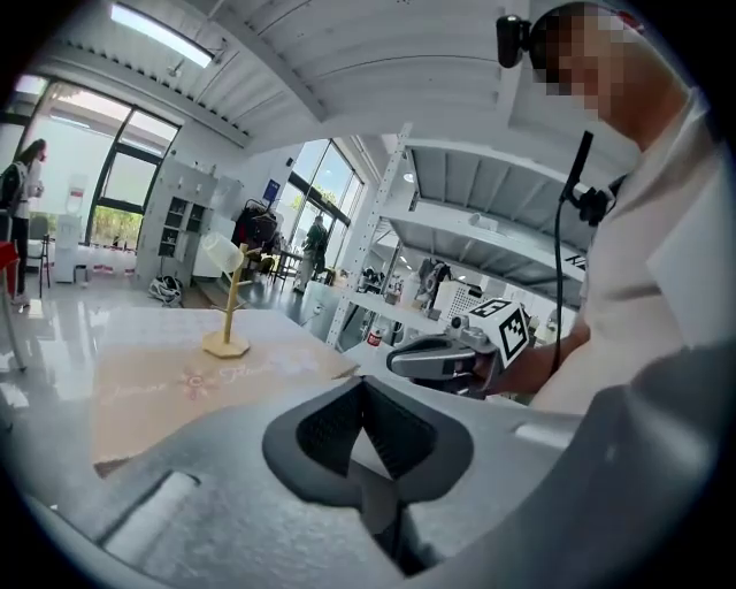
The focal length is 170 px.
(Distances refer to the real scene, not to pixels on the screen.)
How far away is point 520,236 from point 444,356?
1413 mm

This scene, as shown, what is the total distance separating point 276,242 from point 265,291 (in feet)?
4.182

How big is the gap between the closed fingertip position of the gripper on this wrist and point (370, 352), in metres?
1.017

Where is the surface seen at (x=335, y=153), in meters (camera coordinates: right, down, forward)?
(-0.919, -4.249, 4.469)

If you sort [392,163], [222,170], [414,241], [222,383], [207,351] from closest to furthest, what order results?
[222,383]
[207,351]
[392,163]
[414,241]
[222,170]

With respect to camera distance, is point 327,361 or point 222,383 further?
point 327,361

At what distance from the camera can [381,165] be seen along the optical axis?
5.120 metres

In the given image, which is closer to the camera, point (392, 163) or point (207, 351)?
point (207, 351)

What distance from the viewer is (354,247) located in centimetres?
624.9

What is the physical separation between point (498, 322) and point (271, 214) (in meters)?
4.032

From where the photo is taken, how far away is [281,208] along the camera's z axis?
3.736 m

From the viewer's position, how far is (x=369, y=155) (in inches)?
178.04

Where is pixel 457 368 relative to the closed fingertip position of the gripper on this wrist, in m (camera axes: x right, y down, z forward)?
(0.103, 0.039, 0.076)

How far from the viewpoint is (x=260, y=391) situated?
374 millimetres

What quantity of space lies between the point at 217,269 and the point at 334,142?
471.7cm

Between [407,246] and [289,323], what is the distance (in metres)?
0.967

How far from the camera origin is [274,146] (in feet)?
7.021

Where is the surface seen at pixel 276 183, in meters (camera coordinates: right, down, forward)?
(-1.973, -2.421, 3.263)

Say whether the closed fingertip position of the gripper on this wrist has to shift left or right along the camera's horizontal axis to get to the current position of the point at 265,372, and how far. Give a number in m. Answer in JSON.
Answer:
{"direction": "left", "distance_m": 0.309}

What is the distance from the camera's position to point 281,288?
11.928ft

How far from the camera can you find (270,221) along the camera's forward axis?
9.772 feet

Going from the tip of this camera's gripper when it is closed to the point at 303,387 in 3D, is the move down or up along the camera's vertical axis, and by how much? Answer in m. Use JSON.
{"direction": "down", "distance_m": 0.229}

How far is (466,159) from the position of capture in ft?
2.245

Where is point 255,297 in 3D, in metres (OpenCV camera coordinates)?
(-1.737, 0.086, 2.503)

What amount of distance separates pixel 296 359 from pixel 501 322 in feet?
2.033

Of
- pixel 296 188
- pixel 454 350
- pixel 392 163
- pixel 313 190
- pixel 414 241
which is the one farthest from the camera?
pixel 313 190

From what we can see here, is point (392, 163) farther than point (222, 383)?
Yes
